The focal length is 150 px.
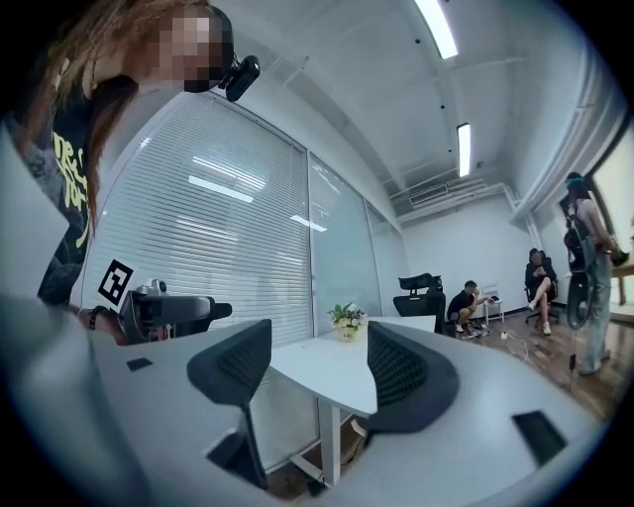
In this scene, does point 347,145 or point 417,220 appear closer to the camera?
point 347,145

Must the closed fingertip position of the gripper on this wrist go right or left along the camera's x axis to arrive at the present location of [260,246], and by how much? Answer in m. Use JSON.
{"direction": "left", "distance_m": 0.290}

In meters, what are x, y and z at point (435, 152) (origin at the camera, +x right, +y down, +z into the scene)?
(2.153, -1.800, 2.026)

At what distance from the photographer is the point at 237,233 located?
0.67 meters

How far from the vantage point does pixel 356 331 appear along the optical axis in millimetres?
720

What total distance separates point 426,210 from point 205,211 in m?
3.89

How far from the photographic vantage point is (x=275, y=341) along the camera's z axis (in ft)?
2.15

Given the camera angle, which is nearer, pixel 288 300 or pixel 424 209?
pixel 288 300

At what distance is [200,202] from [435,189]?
4037 millimetres

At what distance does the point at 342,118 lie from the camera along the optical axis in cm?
169.9

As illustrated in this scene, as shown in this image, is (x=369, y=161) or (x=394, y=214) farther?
(x=394, y=214)

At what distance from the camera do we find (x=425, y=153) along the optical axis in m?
2.10

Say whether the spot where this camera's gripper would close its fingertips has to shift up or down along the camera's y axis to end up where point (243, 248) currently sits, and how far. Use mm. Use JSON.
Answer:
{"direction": "up", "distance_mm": 66}

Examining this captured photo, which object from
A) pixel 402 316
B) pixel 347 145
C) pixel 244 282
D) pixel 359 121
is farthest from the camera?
pixel 347 145

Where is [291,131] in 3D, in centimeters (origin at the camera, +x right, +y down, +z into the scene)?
(-23.6, -107.6, 112.2)

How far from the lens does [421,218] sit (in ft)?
10.75

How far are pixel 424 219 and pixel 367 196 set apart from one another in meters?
2.28

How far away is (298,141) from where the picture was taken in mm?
1153

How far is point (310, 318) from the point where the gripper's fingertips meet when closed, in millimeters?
830

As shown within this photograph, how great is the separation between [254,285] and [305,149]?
1.25m

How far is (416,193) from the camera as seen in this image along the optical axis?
3.06 meters

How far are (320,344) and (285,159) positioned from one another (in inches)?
48.95

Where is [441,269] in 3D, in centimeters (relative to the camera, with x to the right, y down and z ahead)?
(274.9, 42.5, 276.9)

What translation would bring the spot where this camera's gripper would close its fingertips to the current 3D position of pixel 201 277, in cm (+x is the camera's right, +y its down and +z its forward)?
(-46.6, 5.7, 40.7)

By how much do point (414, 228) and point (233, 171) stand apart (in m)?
3.95

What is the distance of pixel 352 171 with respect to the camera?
1875 mm

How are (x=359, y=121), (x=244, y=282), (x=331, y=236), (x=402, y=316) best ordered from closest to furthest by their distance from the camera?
1. (x=244, y=282)
2. (x=331, y=236)
3. (x=402, y=316)
4. (x=359, y=121)
